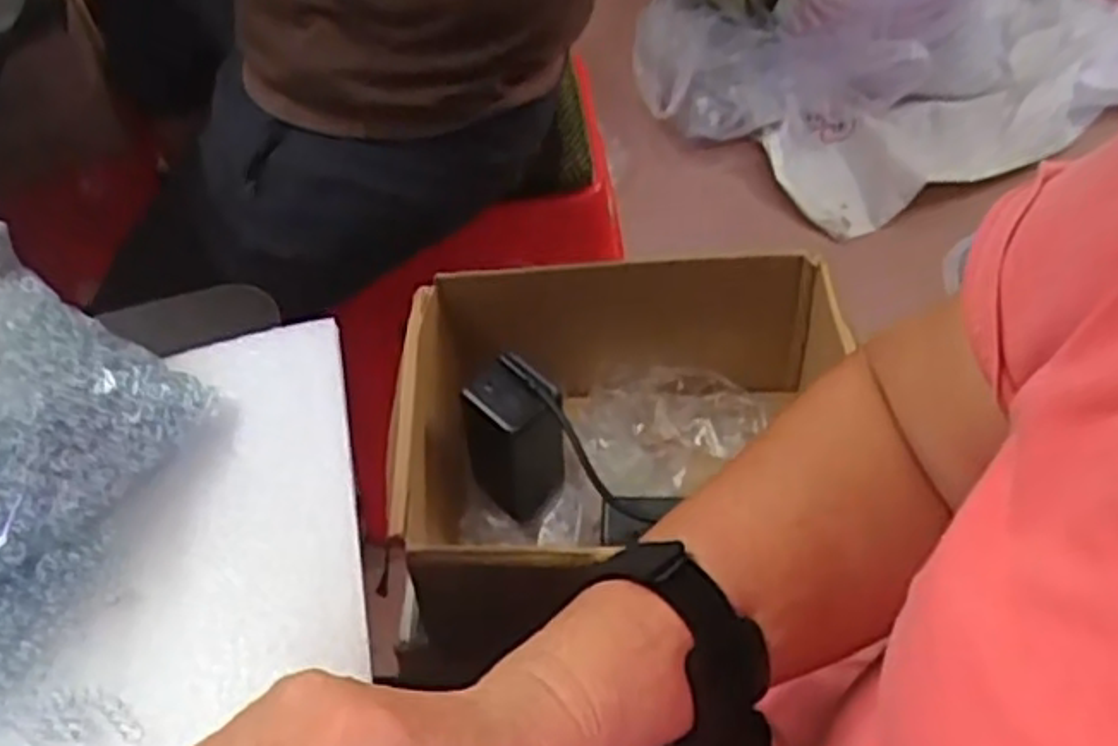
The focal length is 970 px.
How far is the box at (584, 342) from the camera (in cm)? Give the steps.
Opposite edges: (393, 679), (833, 294)
Physical size ≈ 38.4 cm
Size in pixels = √((833 − 393)² + (679 − 294)²) = 585 px
Distance from the camera = focal length × physical size ÷ size in pixels = 970 × 38.4 ÷ 585 = 63.7 cm
